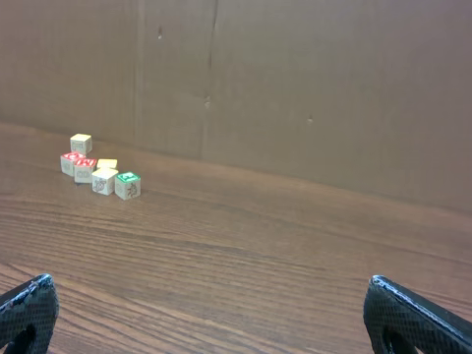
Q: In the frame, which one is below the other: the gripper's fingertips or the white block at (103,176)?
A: the gripper's fingertips
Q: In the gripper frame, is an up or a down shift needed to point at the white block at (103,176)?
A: down
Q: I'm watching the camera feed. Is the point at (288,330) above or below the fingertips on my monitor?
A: below
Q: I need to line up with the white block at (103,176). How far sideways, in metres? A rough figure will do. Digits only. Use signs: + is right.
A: -0.16
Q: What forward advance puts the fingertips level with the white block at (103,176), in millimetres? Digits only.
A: 367
